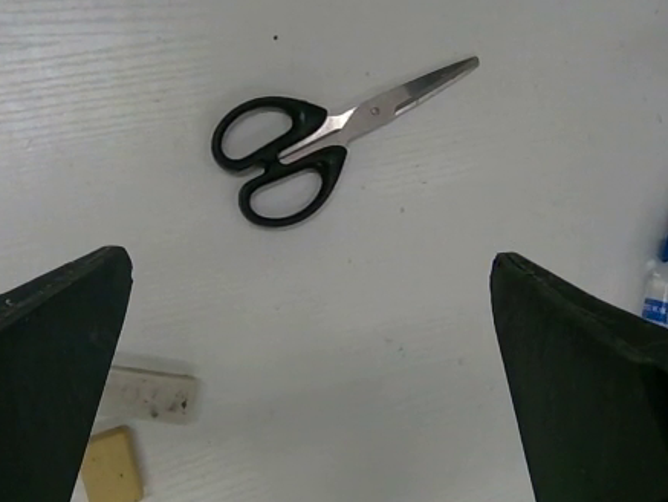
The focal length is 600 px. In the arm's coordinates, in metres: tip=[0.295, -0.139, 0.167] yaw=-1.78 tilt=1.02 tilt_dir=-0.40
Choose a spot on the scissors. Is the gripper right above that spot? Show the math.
Scissors: at (312, 146)
Where the gripper would land: (225, 258)
Offset right in the picture ≈ 0.041 m
Offset up in the picture ≈ 0.057 m
Picture right, in the arm's axes = (cos(yaw), sin(yaw)) = (cos(-1.78), sin(-1.78)) = (-0.208, -0.978)
Picture up, in the arm's axes = (-sin(yaw), cos(yaw)) = (0.978, -0.208)
Move = offset right × picture right + offset up × picture up = 0.041 × (-0.208, -0.978) + 0.057 × (0.978, -0.208) = (0.047, -0.052) m
New position = tip + move = (0.295, -0.139) + (0.047, -0.052) = (0.342, -0.191) m
Length of the move = √(0.047² + (-0.052)²) = 0.070 m
Lined up (within 0.02 m)? 0.070 ≥ 0.02, so no
